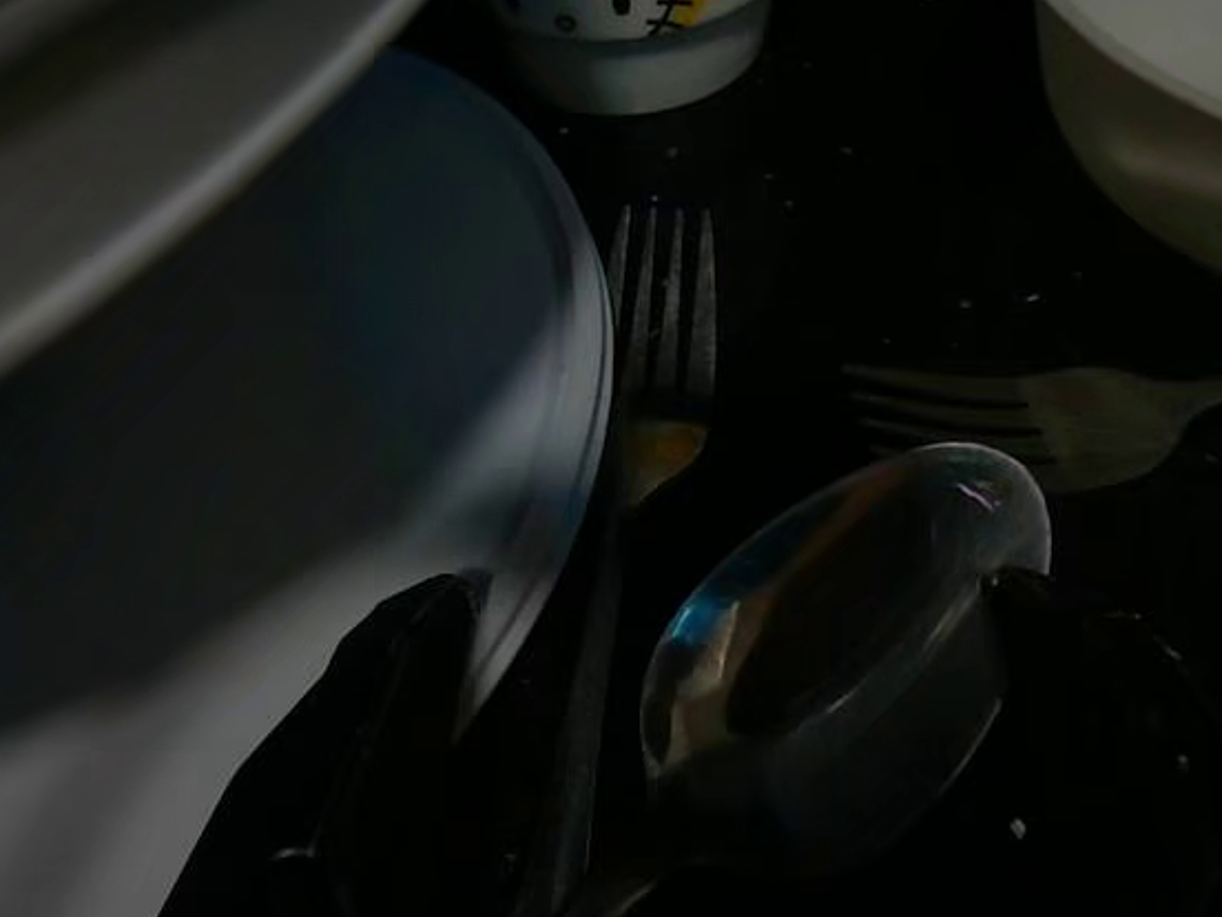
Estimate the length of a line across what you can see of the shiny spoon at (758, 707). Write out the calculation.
Real size ≈ 3.8 cm
Edges: (651, 658), (940, 792)
Size in the image = sqrt((940 - 651)^2 + (792 - 658)^2) = 319 px
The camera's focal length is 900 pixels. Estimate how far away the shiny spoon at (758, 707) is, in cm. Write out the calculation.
Depth = focal length * real size / size in the image = 900 * 3.8 / 319 = 10.7 cm
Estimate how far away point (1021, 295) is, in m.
0.171
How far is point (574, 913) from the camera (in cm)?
11.6
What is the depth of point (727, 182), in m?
0.195
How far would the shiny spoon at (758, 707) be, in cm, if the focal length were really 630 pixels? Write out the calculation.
Depth = focal length * real size / size in the image = 630 * 3.8 / 319 = 7.5 cm
